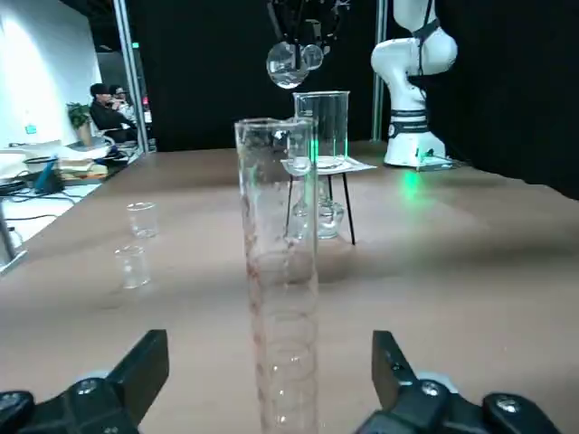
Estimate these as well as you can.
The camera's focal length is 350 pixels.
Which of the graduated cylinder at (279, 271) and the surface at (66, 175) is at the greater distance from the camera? The surface at (66, 175)
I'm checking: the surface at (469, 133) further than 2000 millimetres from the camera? No
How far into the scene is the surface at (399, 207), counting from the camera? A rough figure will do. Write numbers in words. Seven hundred seventy-five millimetres
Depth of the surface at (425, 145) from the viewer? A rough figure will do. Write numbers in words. One thousand one hundred thirty-eight millimetres
